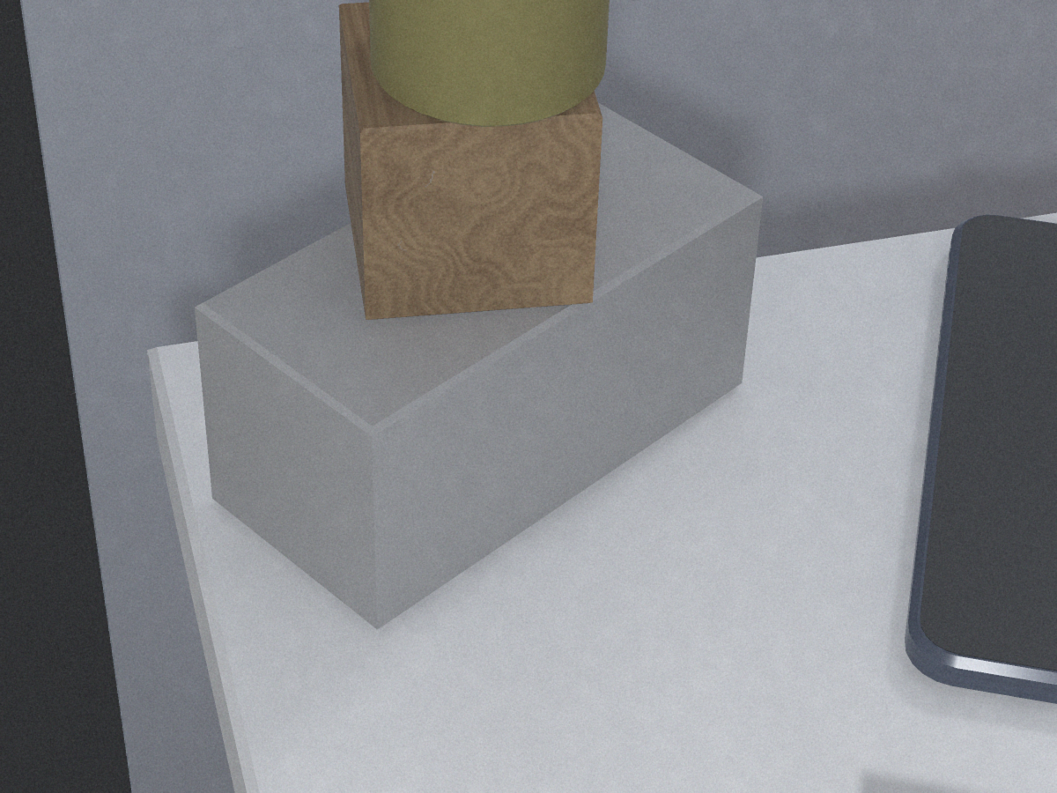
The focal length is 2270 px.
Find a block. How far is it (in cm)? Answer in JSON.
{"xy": [471, 396], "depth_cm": 41.0}
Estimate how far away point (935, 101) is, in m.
0.789
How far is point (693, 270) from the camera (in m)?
0.445
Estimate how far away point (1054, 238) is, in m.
0.512
